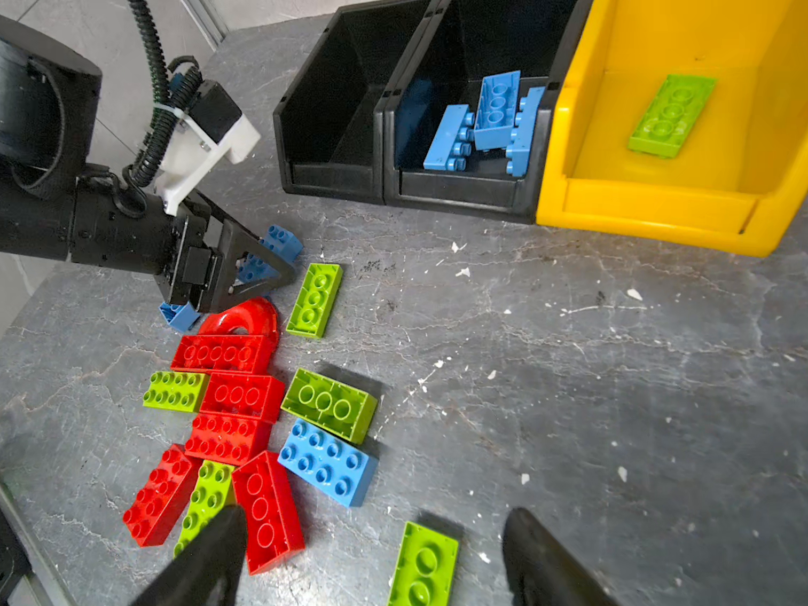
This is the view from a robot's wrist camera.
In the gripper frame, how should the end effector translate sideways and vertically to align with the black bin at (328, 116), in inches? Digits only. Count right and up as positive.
-1.8, 3.8

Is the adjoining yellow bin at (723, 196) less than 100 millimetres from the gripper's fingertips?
no

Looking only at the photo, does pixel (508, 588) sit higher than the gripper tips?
no

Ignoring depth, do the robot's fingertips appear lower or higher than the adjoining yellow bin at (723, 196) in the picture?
lower

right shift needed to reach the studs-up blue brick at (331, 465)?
no

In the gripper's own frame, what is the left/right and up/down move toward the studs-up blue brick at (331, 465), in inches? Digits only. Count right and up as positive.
-1.1, -4.0

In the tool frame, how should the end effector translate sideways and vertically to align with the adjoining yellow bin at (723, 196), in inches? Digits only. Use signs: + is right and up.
7.5, 2.2

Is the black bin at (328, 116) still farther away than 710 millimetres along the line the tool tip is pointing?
no

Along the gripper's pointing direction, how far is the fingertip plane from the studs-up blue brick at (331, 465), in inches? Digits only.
4.3

